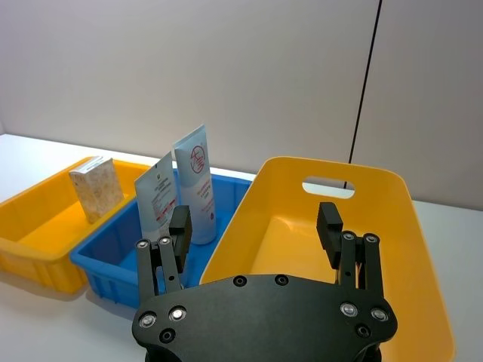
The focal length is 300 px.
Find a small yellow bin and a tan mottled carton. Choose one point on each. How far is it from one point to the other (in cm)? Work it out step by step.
Small yellow bin: at (38, 234), depth ≈ 47.4 cm
Tan mottled carton: at (96, 188), depth ≈ 46.4 cm
Offset across the image ≈ 12.3 cm
Depth offset = 47.4 - 46.4 = 1.0 cm
Distance = √(offset across the image² + depth offset²) = √(12.3² + 1.0²) = 12.3 cm
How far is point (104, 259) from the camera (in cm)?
39.2
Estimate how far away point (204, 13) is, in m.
0.52
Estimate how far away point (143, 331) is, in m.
0.10
